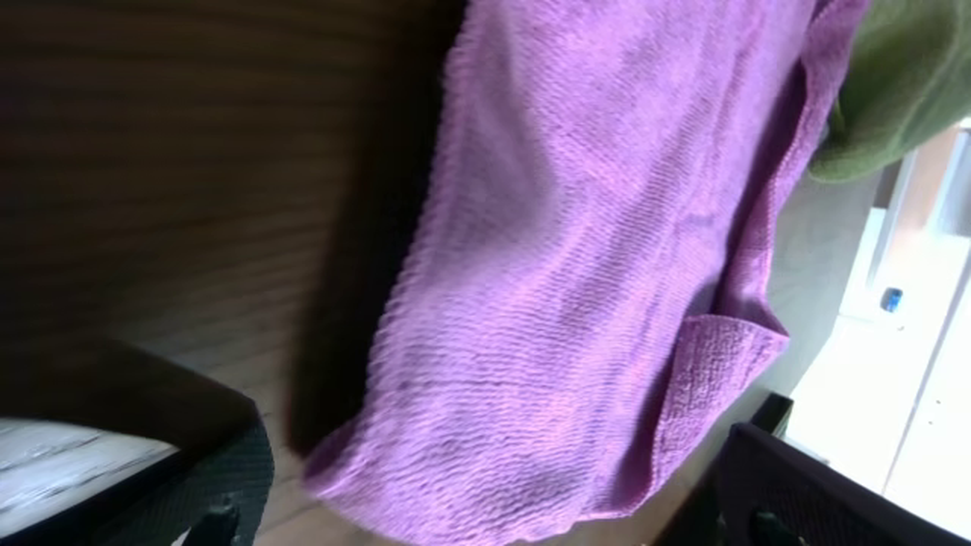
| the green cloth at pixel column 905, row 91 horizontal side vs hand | right |
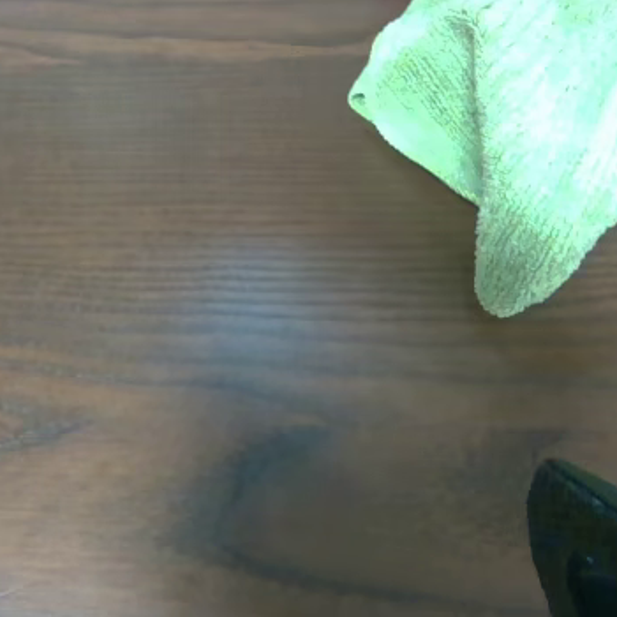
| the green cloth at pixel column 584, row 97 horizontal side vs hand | right |
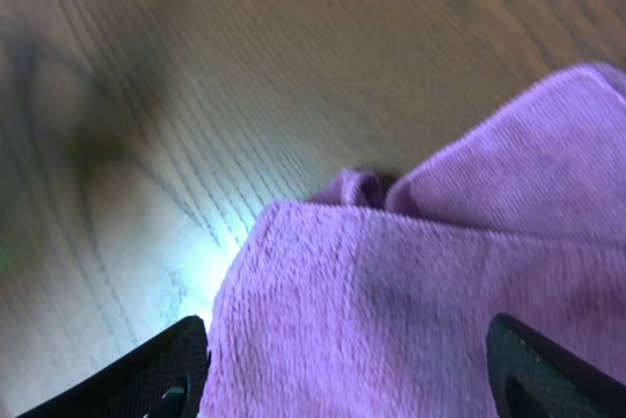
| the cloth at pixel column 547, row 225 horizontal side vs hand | right |
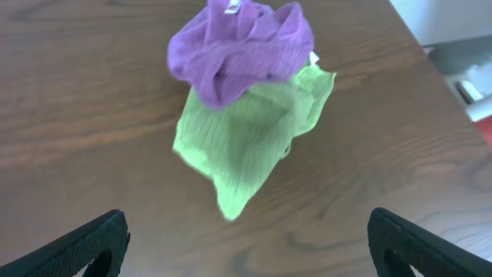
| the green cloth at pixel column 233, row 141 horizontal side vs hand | left |
